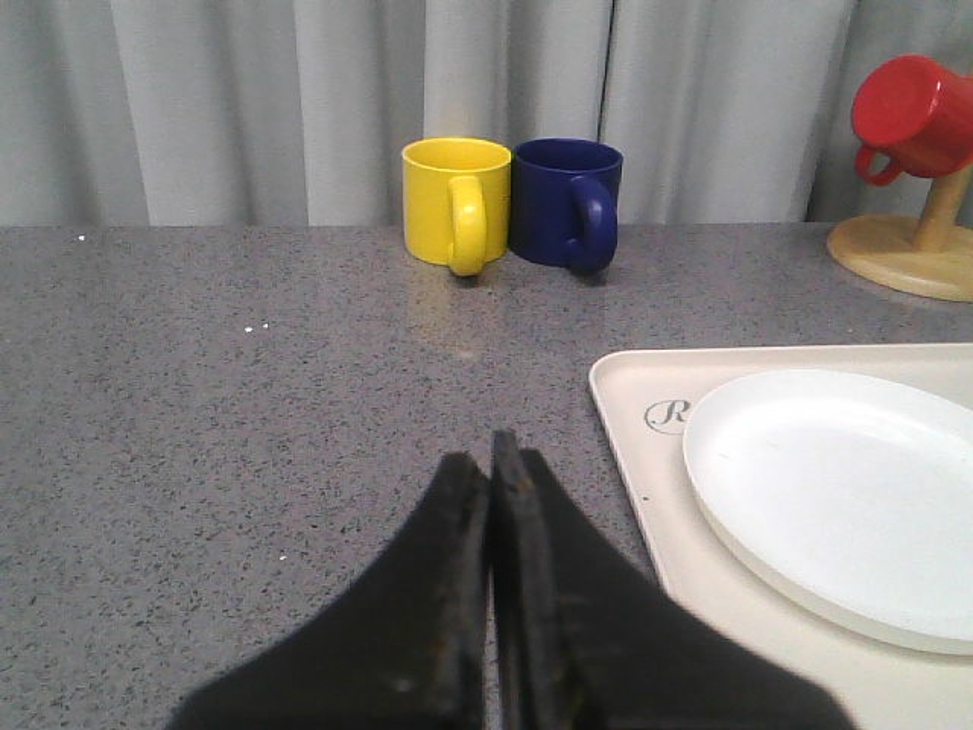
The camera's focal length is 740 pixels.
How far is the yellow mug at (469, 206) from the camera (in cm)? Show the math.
Physical size ≈ 8.4 cm
Edges: (403, 206), (508, 206)
Size in pixels = 508 - 403 = 105 px
Distance from the camera = focal length · physical size / size in pixels = 740 · 8.4 / 105 = 59.2 cm
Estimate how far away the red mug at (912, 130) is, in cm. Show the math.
Physical size ≈ 8.2 cm
Edges: (912, 55), (912, 174)
Size in pixels = 174 - 55 = 119 px
Distance from the camera = focal length · physical size / size in pixels = 740 · 8.2 / 119 = 51.0 cm
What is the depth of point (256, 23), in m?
0.61
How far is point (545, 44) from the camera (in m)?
0.61
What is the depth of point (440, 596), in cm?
7.6
